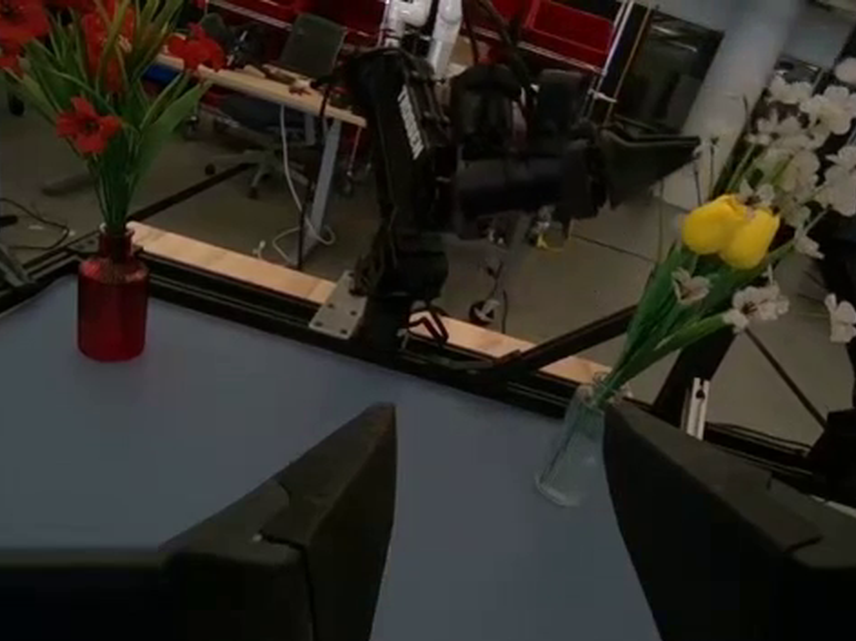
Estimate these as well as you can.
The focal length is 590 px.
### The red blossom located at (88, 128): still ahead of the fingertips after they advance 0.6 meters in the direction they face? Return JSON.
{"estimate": false}

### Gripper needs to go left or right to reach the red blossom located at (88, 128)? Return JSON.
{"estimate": "left"}

